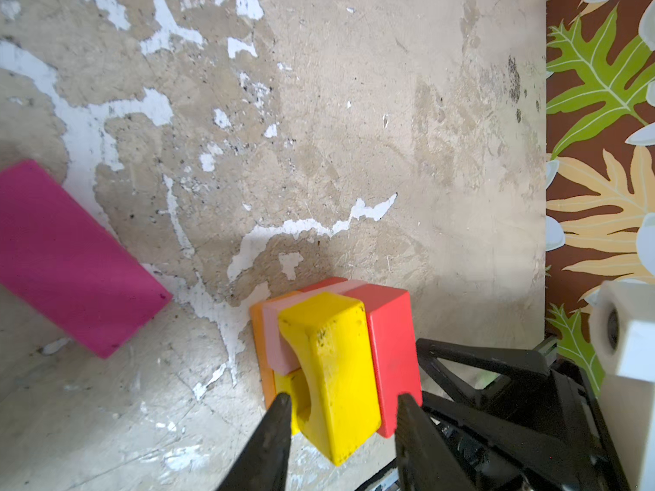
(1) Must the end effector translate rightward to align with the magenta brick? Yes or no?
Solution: No.
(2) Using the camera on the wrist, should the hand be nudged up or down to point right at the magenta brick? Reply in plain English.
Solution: In the wrist camera image, pointing straight at the magenta brick requires the gripper to move up.
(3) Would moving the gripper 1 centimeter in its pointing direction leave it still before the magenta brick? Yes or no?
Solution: Yes.
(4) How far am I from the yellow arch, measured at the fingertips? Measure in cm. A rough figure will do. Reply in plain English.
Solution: The distance separating the yellow arch from the fingertips is 2 centimeters.
